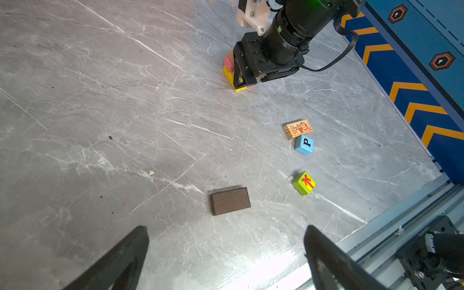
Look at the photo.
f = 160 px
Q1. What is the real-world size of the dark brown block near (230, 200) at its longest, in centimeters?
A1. 6.0 centimeters.

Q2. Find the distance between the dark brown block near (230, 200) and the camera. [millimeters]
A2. 252 millimeters.

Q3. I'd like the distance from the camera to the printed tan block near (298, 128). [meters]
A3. 0.347 meters.

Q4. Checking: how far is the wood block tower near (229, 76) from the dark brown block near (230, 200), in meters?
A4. 0.244 meters.

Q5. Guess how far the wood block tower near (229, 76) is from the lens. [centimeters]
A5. 35.9 centimeters.

